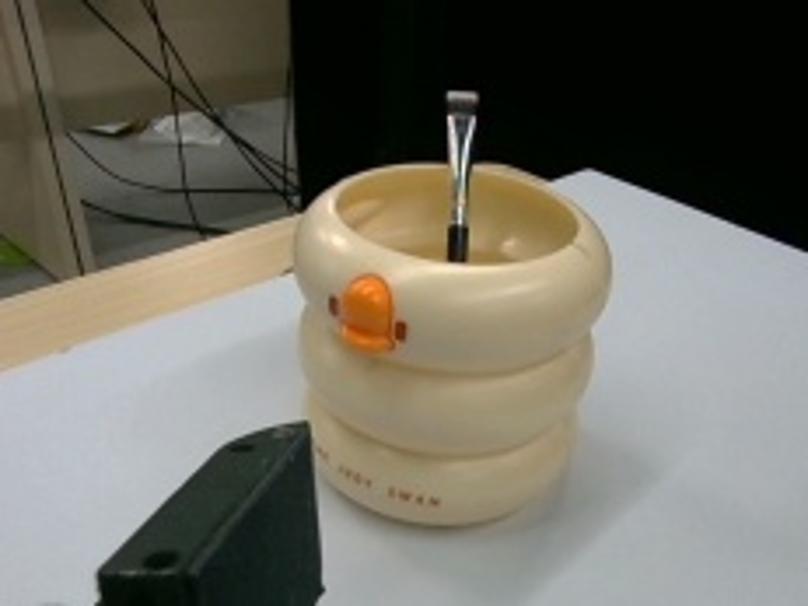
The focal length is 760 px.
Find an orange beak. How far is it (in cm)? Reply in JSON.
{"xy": [369, 313], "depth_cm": 21.2}
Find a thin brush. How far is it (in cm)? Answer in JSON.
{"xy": [459, 169], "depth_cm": 26.8}
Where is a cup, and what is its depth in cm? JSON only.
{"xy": [452, 348], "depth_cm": 21.8}
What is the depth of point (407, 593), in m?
0.247
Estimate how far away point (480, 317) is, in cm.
21.4
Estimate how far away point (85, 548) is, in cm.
24.5
